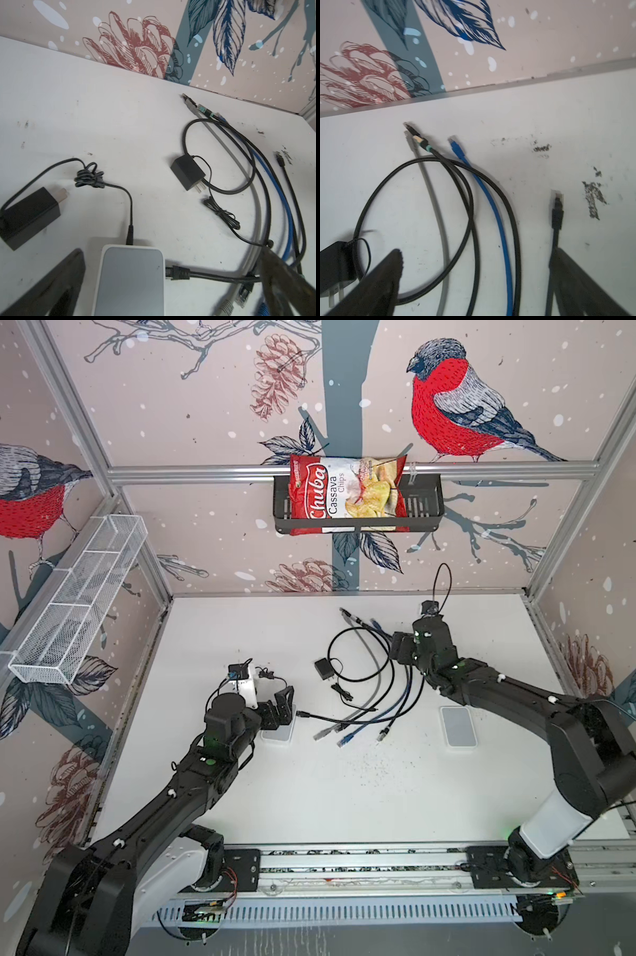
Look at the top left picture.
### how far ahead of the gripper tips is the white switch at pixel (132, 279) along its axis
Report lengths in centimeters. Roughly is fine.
5 centimeters

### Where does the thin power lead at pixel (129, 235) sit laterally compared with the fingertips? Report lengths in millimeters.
46 millimeters to the left

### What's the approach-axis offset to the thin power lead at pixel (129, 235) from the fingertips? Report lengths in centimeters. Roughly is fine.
9 centimeters

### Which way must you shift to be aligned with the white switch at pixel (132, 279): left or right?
Left

